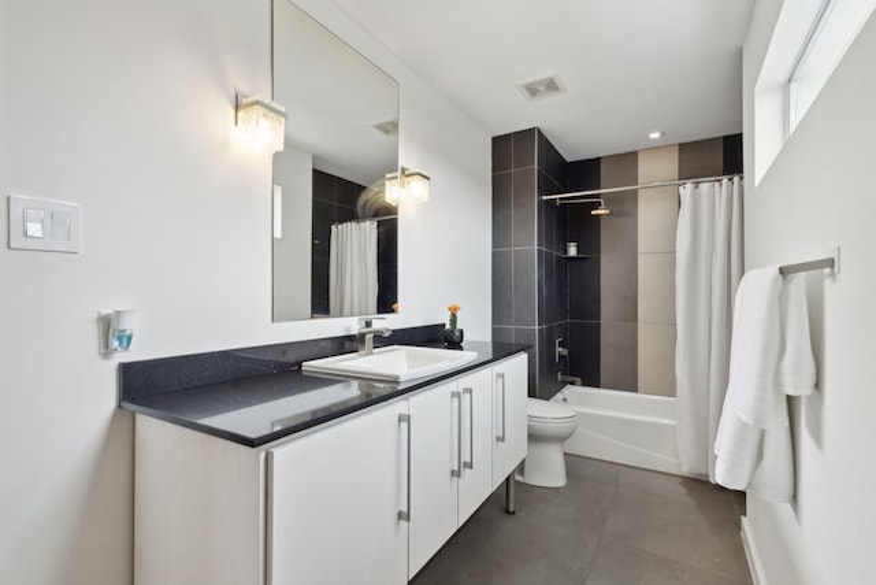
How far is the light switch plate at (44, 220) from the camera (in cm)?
98.0
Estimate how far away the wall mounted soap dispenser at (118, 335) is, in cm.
108.8
